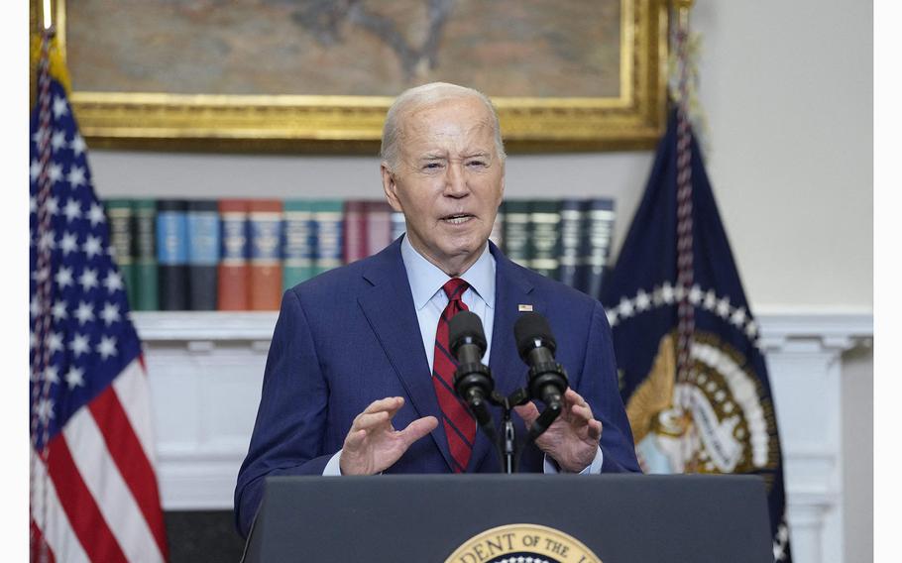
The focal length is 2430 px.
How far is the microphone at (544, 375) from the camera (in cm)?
358.4
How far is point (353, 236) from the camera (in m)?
8.98
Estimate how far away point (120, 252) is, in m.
8.83
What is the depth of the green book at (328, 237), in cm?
896.9
